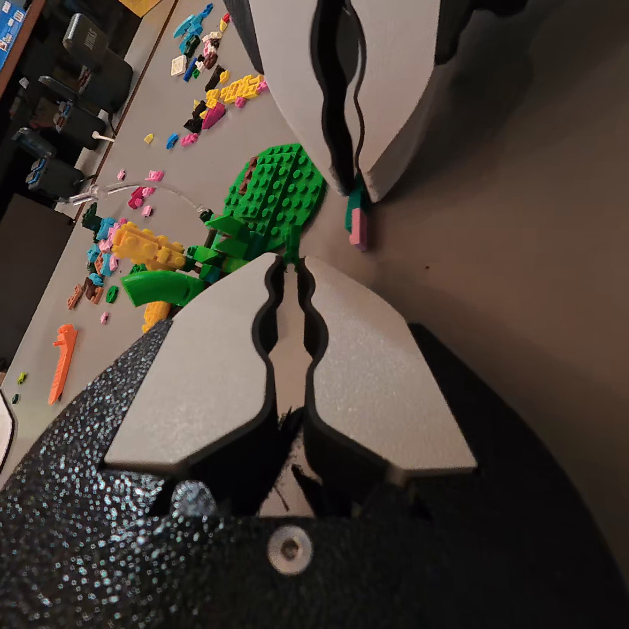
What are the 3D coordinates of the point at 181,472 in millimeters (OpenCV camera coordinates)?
(-23, 26, 63)

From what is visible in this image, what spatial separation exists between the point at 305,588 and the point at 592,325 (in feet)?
0.311

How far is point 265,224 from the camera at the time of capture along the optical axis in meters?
0.191

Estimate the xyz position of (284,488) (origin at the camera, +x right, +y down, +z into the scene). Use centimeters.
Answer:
(-1.3, 6.5, 14.9)

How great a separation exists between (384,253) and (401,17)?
0.075 metres

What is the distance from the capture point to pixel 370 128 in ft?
0.414

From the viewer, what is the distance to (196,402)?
74 millimetres

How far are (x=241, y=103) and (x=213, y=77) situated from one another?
7.5 cm

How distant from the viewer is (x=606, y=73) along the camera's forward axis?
0.379 feet

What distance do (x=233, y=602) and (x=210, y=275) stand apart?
0.486 ft

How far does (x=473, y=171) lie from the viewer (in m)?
0.134

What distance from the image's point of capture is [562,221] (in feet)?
0.371

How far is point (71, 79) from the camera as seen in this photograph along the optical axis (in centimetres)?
148.6

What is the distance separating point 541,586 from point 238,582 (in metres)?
0.040

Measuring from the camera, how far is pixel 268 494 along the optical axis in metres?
0.152

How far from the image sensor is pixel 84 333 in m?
0.330

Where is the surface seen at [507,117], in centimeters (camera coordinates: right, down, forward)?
(6.6, -6.9, 13.2)

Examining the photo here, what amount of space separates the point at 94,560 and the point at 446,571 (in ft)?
0.147
